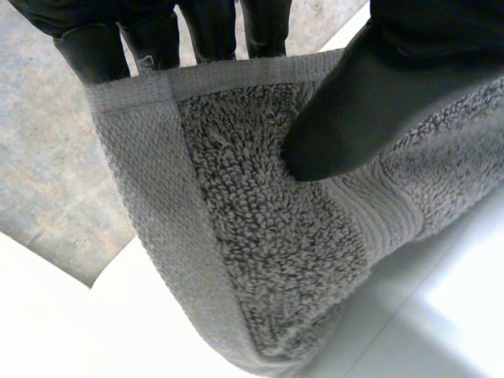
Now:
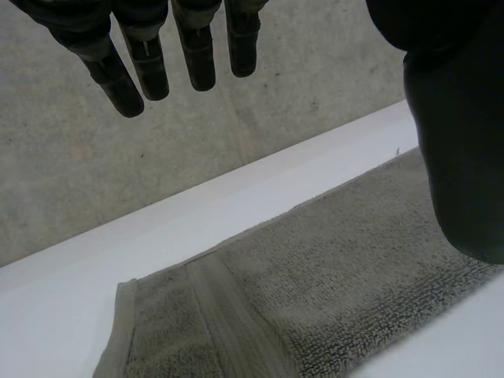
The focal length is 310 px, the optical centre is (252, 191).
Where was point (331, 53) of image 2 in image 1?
out of view
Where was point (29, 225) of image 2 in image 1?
[111, 225]
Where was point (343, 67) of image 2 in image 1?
out of view
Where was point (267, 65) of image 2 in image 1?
out of view
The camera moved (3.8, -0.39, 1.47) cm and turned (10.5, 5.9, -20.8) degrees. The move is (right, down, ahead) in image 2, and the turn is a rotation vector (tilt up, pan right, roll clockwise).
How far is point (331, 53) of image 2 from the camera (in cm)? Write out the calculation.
Match in image 1: out of view, so can't triangulate
Depth by eye ≈ 75.0 cm
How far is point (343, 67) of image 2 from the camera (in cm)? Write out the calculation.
Match in image 1: out of view, so can't triangulate
Depth by eye ≈ 77.1 cm
